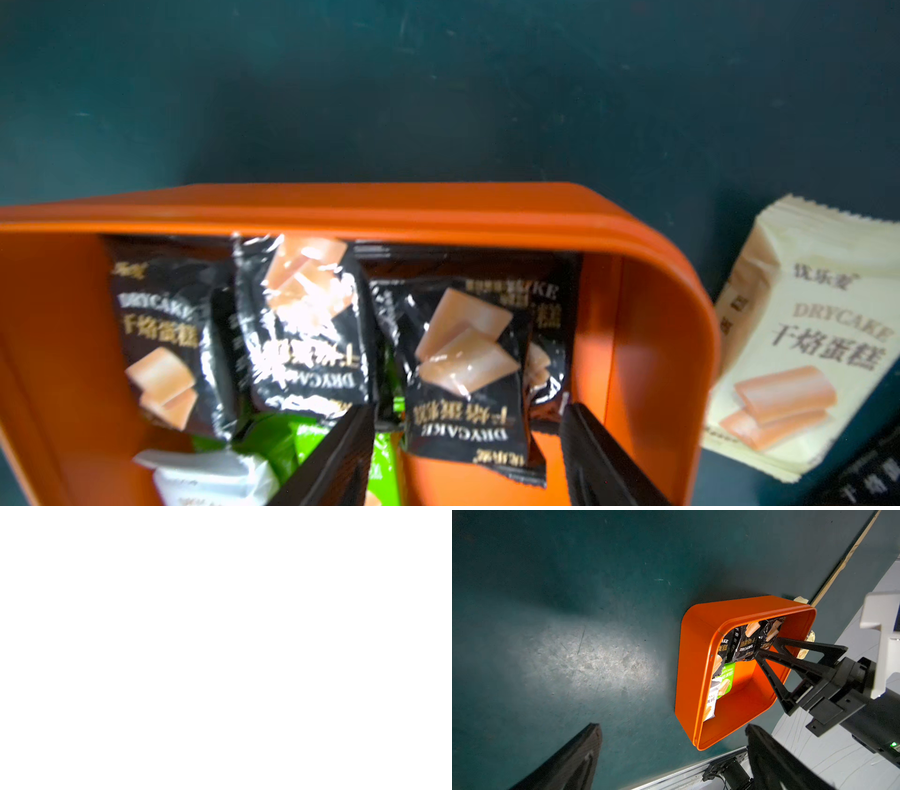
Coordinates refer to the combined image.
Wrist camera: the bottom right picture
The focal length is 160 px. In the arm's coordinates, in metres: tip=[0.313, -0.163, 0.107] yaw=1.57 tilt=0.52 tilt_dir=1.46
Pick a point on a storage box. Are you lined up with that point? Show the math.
Storage box: at (694, 660)
Going straight down, the gripper lands at: (630, 656)
Offset right in the picture ≈ 0.058 m
Offset up in the picture ≈ -0.003 m
Picture right, in the arm's axes = (cos(yaw), sin(yaw)) = (cos(1.57), sin(1.57)) = (0.001, 1.000)
Picture up, in the arm's axes = (-sin(yaw), cos(yaw)) = (-1.000, 0.001)
Move = offset right × picture right + offset up × picture up = 0.058 × (0.001, 1.000) + (-0.003) × (-1.000, 0.001) = (0.003, 0.058) m
Target = tip + move = (0.313, -0.163) + (0.003, 0.058) = (0.316, -0.105) m
Distance to move = √(0.003² + 0.058²) = 0.058 m
Lined up (within 0.02 m)? 0.058 ≥ 0.02, so no
